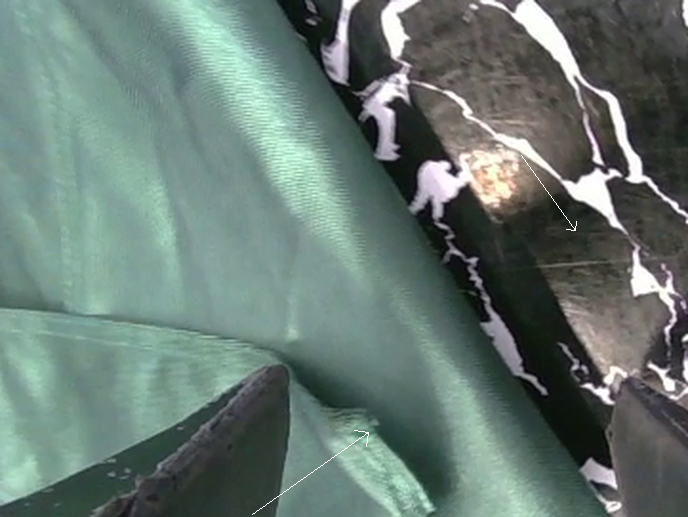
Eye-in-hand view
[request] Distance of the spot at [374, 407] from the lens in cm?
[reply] approximately 16.8 cm
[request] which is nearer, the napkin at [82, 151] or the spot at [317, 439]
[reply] the spot at [317, 439]
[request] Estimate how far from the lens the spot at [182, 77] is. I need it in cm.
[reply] approximately 16.9 cm
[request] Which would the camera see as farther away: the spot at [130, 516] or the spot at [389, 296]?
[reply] the spot at [389, 296]
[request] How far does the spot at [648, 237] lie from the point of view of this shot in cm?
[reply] approximately 13.8 cm
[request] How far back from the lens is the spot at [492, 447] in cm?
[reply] approximately 15.0 cm
